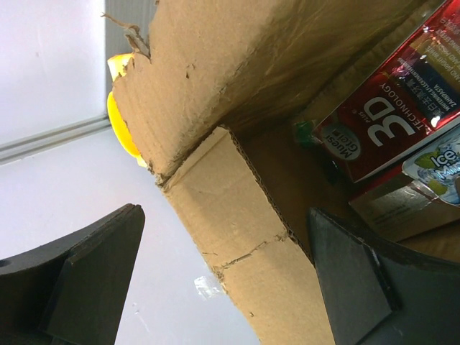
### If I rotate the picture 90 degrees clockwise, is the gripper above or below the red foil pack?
above

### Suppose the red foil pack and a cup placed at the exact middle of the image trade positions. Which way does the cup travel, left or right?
right

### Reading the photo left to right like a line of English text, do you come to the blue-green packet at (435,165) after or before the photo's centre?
after

